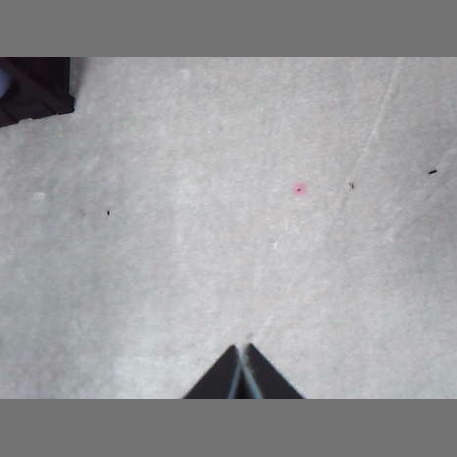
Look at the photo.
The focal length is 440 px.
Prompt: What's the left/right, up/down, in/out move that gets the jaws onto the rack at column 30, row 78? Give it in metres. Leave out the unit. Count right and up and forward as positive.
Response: -0.166, 0.088, 0.263

